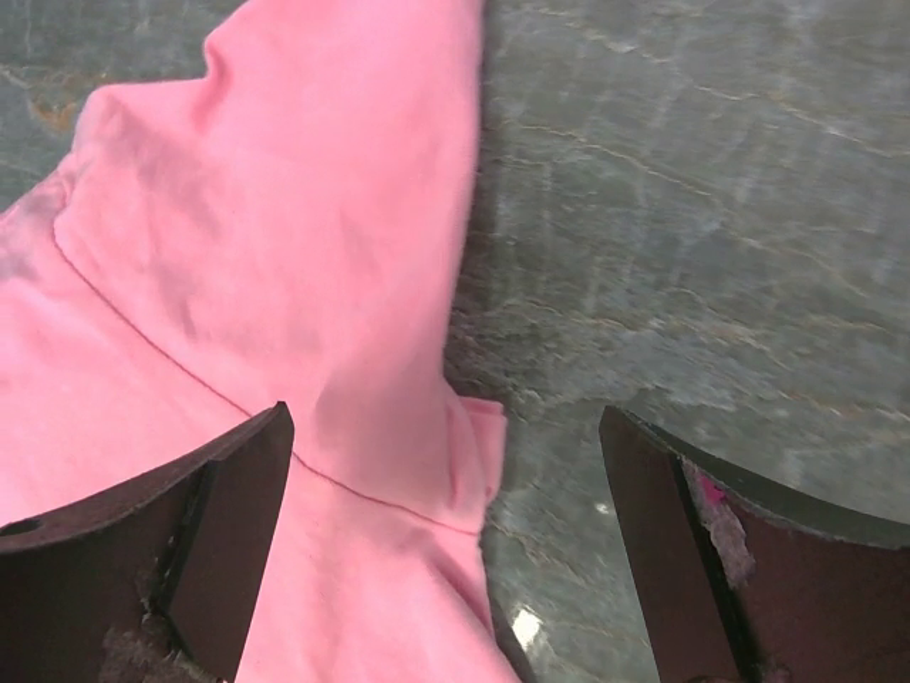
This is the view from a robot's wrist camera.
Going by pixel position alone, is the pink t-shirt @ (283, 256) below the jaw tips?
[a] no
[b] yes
[a] no
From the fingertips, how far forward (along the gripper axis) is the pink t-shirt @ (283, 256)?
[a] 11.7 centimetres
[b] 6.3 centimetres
[b] 6.3 centimetres
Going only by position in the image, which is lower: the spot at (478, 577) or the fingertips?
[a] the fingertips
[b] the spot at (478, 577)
[b] the spot at (478, 577)
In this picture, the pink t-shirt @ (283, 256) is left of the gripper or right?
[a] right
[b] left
[b] left
